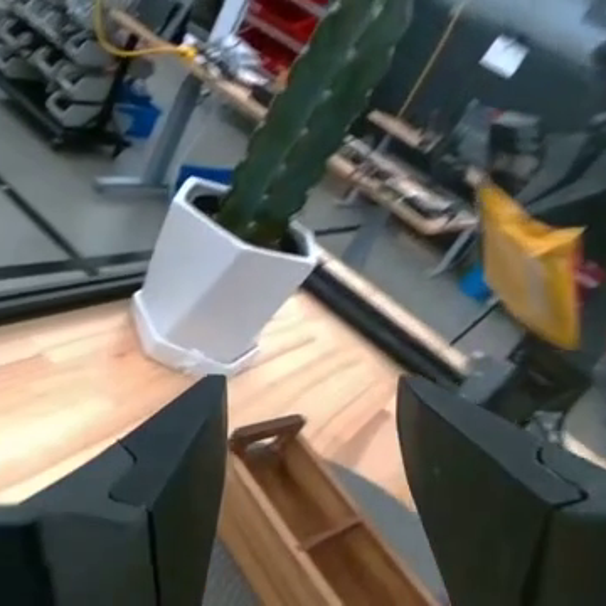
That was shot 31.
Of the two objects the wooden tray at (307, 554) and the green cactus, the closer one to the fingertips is the wooden tray.
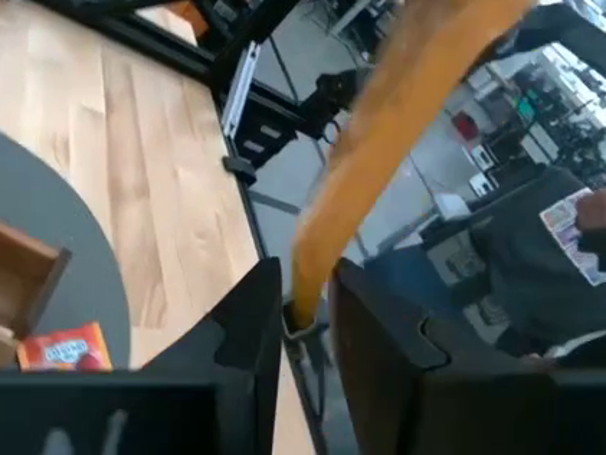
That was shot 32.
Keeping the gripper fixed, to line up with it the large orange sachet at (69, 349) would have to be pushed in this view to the right.
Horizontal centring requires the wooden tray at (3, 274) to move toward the right.
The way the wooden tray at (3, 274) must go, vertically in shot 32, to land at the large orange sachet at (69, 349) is down.
